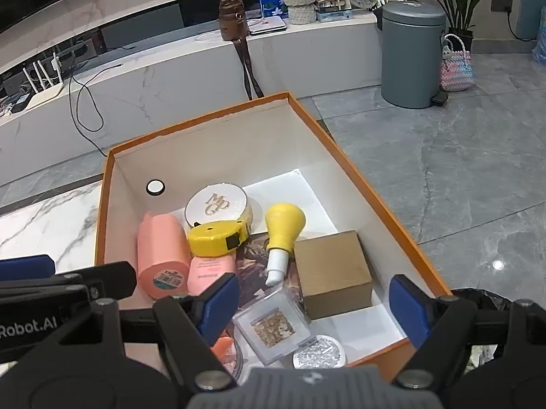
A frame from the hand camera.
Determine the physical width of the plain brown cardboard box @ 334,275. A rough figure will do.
57 mm
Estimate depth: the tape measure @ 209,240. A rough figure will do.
296 mm
